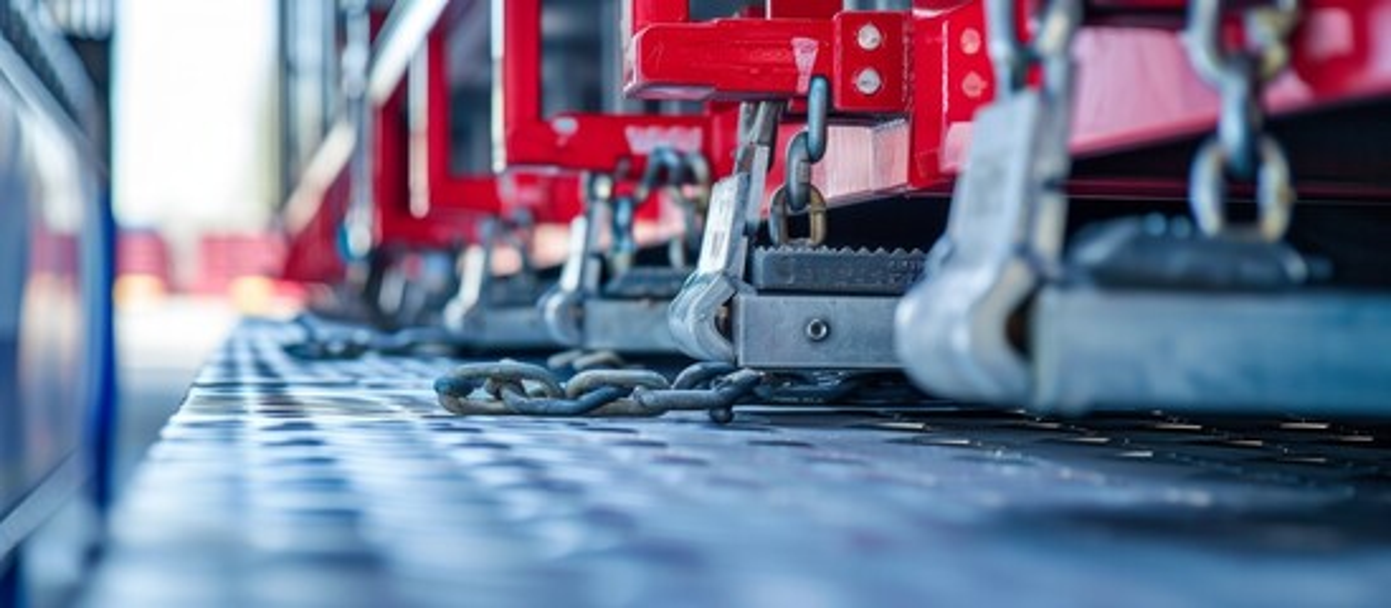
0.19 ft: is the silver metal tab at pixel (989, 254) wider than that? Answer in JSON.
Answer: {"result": false}
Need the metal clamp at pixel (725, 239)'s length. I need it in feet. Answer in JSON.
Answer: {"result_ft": 0.5}
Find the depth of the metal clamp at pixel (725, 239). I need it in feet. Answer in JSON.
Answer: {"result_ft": 5.9}
